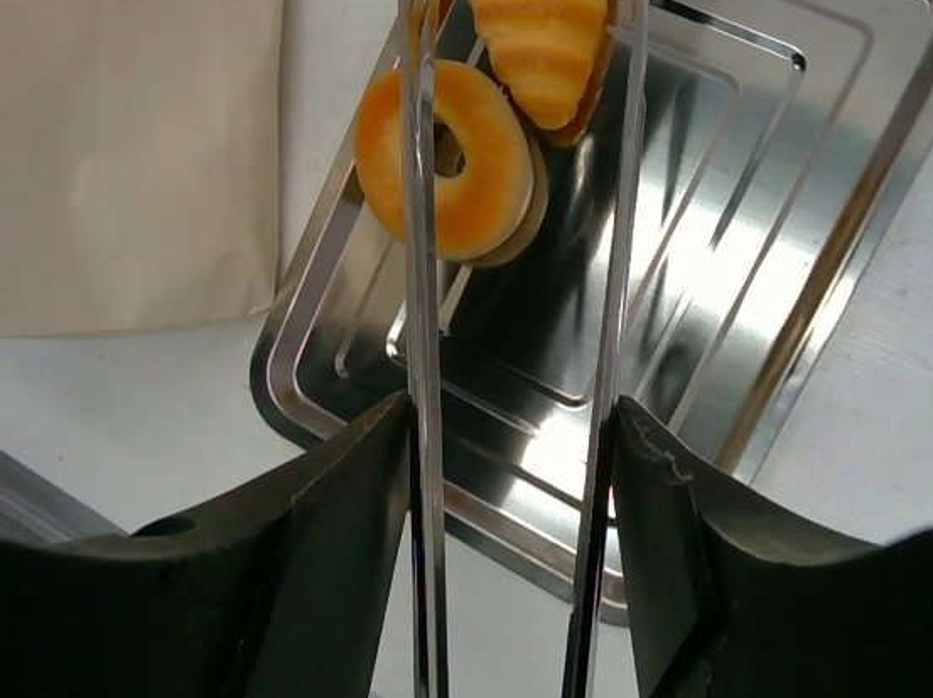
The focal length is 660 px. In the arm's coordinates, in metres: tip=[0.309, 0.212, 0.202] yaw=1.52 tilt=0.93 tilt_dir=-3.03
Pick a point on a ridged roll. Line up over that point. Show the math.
Ridged roll: pixel (537, 16)
Spot straight below the gripper: (607, 379)
Offset right in the picture ~ -0.027 m
Offset up in the picture ~ 0.163 m
Picture right, in the arm's axes = (cos(yaw), sin(yaw)) = (cos(1.52), sin(1.52)) = (0.051, 0.999)
Picture up, in the arm's axes = (-sin(yaw), cos(yaw)) = (-0.999, 0.051)
Move = offset right * picture right + offset up * picture up = -0.027 * (0.051, 0.999) + 0.163 * (-0.999, 0.051) = (-0.164, -0.019) m
Target = tip + move = (0.309, 0.212) + (-0.164, -0.019) = (0.145, 0.193) m
Length of the move = sqrt((-0.164)**2 + (-0.019)**2) = 0.165 m
Lined up already (within 0.02 m)? 0.165 >= 0.02, so no
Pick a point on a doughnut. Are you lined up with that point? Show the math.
Doughnut: pixel (456, 159)
Spot straight below the gripper: (607, 379)
Offset right in the picture ~ -0.069 m
Offset up in the picture ~ 0.105 m
Picture right, in the arm's axes = (cos(yaw), sin(yaw)) = (cos(1.52), sin(1.52)) = (0.051, 0.999)
Picture up, in the arm's axes = (-sin(yaw), cos(yaw)) = (-0.999, 0.051)
Move = offset right * picture right + offset up * picture up = -0.069 * (0.051, 0.999) + 0.105 * (-0.999, 0.051) = (-0.108, -0.064) m
Target = tip + move = (0.309, 0.212) + (-0.108, -0.064) = (0.201, 0.148) m
Length of the move = sqrt((-0.108)**2 + (-0.064)**2) = 0.126 m
Lined up (within 0.02 m)? 0.126 >= 0.02, so no
